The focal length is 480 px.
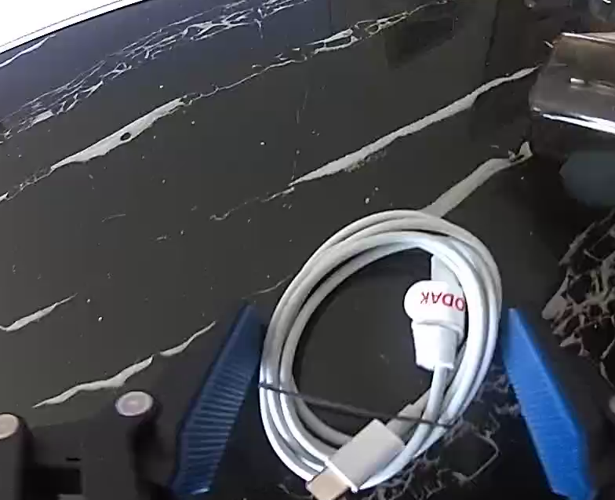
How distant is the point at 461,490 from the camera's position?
0.359ft

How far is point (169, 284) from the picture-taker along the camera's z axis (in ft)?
0.48

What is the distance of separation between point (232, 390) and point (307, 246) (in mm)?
57

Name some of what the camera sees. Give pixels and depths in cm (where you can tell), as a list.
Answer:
- coiled white charging cable [437,308]
- black marble table [154,182]: 16.2 cm

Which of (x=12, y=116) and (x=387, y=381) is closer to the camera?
(x=387, y=381)

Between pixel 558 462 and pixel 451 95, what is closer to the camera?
pixel 558 462

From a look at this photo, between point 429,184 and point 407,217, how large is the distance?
0.069 ft

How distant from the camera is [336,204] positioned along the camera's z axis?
15.0 centimetres

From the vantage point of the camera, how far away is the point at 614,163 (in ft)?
0.36

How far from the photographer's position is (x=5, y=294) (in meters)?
0.15

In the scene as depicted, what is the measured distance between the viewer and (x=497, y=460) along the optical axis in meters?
0.11

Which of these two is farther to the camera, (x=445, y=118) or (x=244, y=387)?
(x=445, y=118)

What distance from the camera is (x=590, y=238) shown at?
0.436 feet

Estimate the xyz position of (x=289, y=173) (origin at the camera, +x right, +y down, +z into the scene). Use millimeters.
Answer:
(-6, -25, 157)

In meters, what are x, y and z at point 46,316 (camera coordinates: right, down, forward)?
(-0.088, 0.025, 0.145)

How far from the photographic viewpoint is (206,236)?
15.1cm

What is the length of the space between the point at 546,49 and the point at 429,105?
2.48 inches

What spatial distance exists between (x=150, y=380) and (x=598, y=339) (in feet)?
0.42
